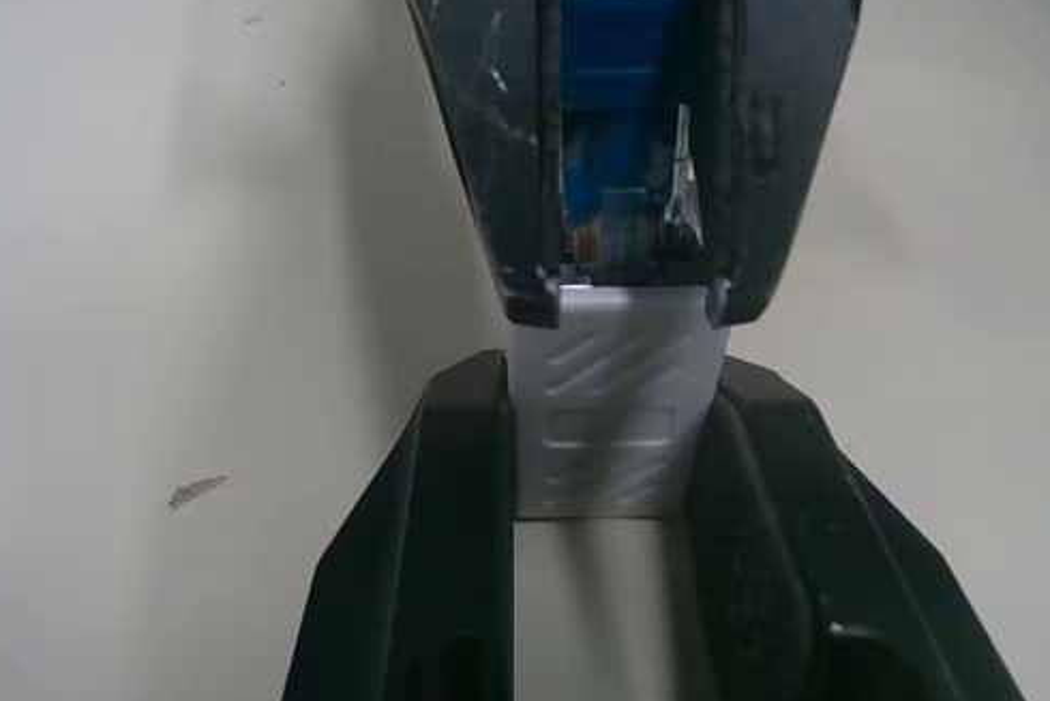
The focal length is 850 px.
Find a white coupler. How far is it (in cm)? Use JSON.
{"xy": [611, 408], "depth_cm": 7.9}
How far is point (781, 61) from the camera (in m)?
0.061
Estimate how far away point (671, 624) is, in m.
0.088
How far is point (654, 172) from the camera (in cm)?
7.3
